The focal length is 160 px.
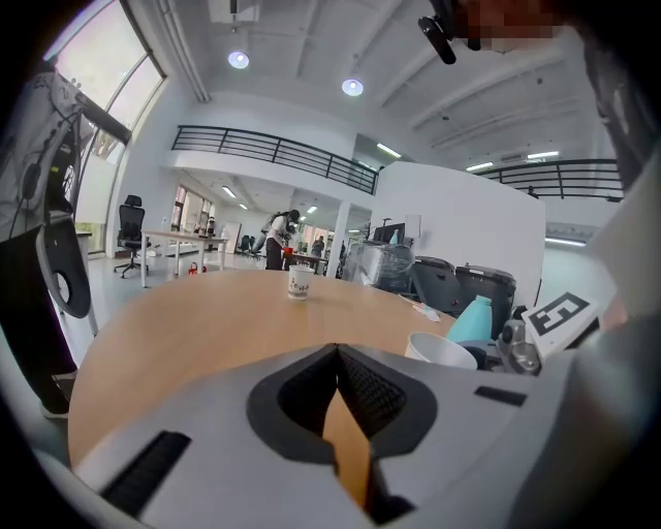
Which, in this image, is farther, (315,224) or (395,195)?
(315,224)

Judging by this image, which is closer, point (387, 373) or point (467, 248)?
point (387, 373)

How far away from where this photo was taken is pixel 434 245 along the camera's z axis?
2327mm

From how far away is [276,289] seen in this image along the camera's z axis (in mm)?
476

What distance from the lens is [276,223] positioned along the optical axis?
2.485 m

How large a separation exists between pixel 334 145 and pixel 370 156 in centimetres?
145.8

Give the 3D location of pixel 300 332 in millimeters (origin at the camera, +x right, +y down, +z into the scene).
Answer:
(-62, 125, 275)

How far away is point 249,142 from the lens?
10.266 ft

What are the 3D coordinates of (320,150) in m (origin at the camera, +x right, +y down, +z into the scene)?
(-0.342, -3.107, 3.627)

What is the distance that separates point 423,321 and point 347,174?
14.785 ft

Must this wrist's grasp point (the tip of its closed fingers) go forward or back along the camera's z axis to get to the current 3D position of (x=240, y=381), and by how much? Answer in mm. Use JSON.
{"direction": "back", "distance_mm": 55}

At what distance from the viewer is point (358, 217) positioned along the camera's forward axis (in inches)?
197.68

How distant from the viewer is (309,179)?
3649 millimetres

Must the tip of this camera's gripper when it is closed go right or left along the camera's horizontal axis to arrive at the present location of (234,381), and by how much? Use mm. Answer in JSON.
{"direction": "left", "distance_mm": 53}

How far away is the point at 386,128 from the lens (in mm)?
3864

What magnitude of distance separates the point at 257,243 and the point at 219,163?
2524 mm

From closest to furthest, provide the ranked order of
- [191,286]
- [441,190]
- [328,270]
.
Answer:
[191,286] < [441,190] < [328,270]

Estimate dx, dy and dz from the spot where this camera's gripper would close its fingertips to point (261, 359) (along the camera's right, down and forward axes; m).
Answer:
(-0.105, 0.074, 0.073)

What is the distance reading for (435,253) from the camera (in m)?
2.285

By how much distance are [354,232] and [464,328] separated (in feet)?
18.326

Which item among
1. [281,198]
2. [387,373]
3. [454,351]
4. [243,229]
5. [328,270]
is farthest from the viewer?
[243,229]

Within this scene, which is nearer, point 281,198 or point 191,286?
point 191,286

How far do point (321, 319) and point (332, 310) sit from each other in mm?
71

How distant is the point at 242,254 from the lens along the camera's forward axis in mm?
6335

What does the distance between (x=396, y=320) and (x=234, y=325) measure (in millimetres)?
405

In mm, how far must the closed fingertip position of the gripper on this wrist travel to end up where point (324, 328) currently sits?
216

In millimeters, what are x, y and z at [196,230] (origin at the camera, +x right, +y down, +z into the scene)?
(-1725, -439, 1574)
